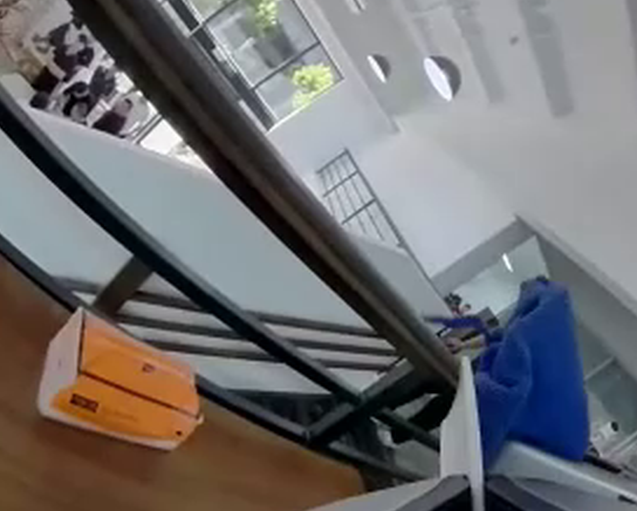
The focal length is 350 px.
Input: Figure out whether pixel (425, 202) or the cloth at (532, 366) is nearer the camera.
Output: cloth at (532, 366)
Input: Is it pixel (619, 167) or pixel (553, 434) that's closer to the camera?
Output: pixel (553, 434)
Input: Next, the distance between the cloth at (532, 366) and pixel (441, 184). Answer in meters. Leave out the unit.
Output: 4.94
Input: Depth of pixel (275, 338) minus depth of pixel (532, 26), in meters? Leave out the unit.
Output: -2.54
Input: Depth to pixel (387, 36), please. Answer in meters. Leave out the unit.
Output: 6.13
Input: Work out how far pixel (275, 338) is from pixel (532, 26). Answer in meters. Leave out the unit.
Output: 4.42
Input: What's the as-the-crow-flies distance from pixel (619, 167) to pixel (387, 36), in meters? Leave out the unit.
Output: 5.00
